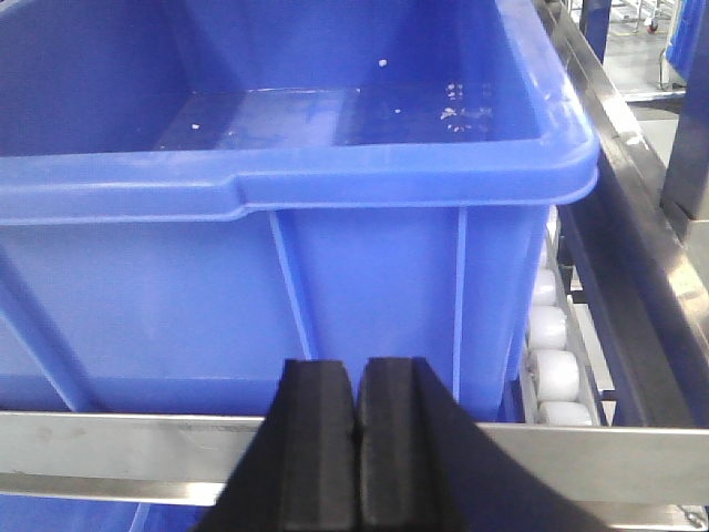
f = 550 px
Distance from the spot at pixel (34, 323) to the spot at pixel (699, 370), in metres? 0.328
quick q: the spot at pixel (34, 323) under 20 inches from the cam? Yes.
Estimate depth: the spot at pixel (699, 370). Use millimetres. 286
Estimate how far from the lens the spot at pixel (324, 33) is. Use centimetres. 61.2
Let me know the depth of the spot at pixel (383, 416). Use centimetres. 9.2
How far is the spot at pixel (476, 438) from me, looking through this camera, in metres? 0.084
